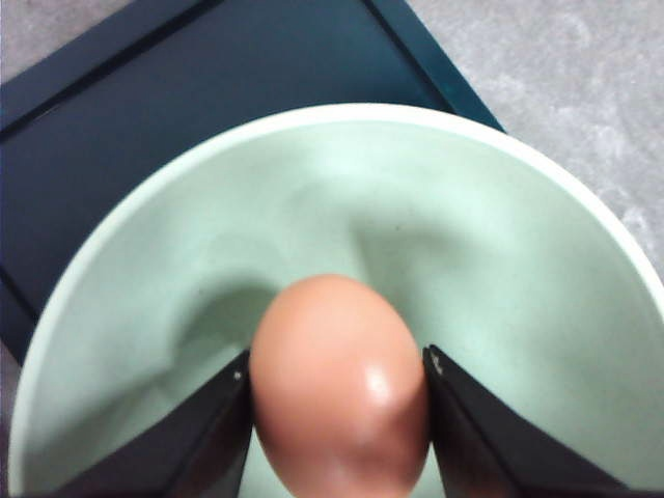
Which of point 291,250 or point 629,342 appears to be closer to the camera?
point 629,342

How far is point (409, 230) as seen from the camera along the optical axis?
140 millimetres

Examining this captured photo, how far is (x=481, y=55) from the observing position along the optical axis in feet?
0.541

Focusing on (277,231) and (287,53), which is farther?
(287,53)

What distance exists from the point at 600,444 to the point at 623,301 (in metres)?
0.037

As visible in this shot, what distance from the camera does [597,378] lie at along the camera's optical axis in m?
0.116

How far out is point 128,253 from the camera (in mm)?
103

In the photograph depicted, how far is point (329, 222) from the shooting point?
0.454 feet

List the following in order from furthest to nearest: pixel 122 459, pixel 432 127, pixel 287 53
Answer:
pixel 287 53, pixel 432 127, pixel 122 459

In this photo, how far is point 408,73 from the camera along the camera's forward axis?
0.524 feet

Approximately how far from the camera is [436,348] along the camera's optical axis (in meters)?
0.124

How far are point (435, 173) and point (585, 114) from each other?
0.269 feet

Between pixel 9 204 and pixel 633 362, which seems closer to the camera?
pixel 633 362

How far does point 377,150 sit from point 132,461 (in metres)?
0.080

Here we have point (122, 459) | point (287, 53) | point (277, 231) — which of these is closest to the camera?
point (122, 459)

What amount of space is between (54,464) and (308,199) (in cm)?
8.3

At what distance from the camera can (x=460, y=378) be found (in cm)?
10.6

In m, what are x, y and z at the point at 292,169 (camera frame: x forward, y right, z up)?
(0.116, -0.013, 0.019)

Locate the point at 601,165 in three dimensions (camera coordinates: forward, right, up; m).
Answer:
(0.164, 0.088, 0.029)

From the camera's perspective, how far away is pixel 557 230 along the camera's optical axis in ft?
0.365

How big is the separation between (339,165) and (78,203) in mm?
86

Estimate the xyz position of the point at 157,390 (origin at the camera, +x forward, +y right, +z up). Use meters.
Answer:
(0.126, -0.050, -0.038)

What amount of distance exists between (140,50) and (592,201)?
14.0 centimetres
